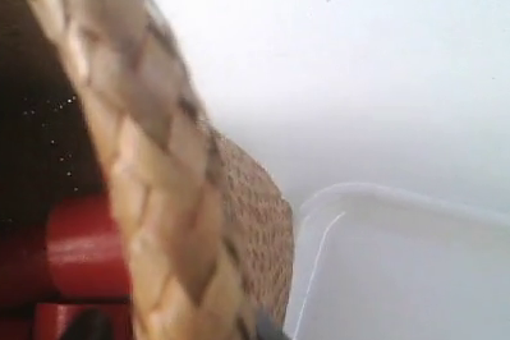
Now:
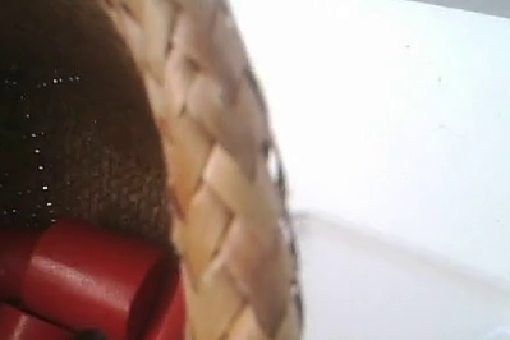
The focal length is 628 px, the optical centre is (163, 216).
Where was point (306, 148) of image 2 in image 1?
[354, 86]
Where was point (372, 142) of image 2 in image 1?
[461, 51]
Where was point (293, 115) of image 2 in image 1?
[327, 30]
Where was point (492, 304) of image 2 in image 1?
out of view
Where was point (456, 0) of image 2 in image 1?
out of view
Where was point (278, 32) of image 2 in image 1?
out of view
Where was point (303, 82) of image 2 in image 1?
out of view
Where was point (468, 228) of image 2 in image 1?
out of view
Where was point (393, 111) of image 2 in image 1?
out of view
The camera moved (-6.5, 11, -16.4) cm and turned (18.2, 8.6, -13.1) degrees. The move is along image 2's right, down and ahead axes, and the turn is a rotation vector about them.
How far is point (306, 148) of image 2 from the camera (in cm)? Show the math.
Match in image 1: (354, 86)
Lens distortion: small
Without the rotation = (354, 86) rotated by (-18.2, -8.6, 13.1) degrees = (255, 322)
Parallax in y = 322 - 148 = 174 px
Pixels from centre = 322 - 216 = 106 px
Depth = (focal length × move down - pixels from centre × move ahead) / parallax = (628 × 11 - 106 × (-16.4)) / 174 = (6908 - (-1738.4)) / 174 = 8646.4 / 174 = 49.7 cm
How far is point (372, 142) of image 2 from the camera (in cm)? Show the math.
Match in image 1: (461, 51)
Lens distortion: small
Without the rotation = (461, 51) rotated by (-18.2, -8.6, 13.1) degrees = (354, 312)
Parallax in y = 312 - 142 = 170 px
Pixels from centre = 312 - 216 = 96 px
Depth = (focal length × move down - pixels from centre × move ahead) / parallax = (628 × 11 - 96 × (-16.4)) / 170 = (6908 - (-1574.4)) / 170 = 8482.4 / 170 = 49.9 cm
